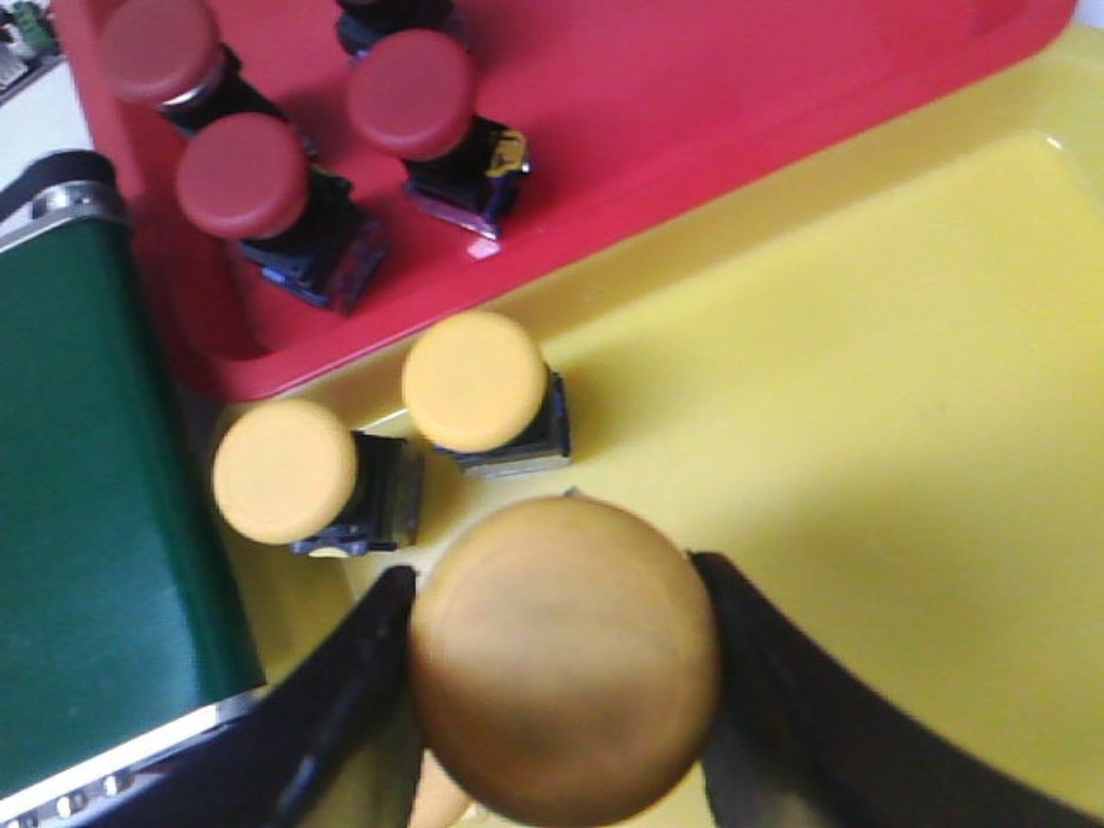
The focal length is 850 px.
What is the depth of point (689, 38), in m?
0.318
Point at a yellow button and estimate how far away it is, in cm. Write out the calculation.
Location: (285, 461)
Endpoints: (213, 471), (356, 471)
Span in pixels = 356 - 213 = 143 px
Real span ≈ 3.8 cm
Depth = focal length * real span / span in pixels = 850 * 3.8 / 143 = 22.6 cm
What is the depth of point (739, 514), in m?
0.278
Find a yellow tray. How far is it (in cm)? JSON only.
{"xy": [834, 375], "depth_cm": 28.4}
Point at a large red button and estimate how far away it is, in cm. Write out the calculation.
Location: (411, 90)
Endpoints: (349, 94), (475, 94)
Span in pixels = 475 - 349 = 126 px
Real span ≈ 3.7 cm
Depth = focal length * real span / span in pixels = 850 * 3.7 / 126 = 25.0 cm
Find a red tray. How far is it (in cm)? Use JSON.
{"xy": [658, 104], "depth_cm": 31.3}
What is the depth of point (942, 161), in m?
0.293
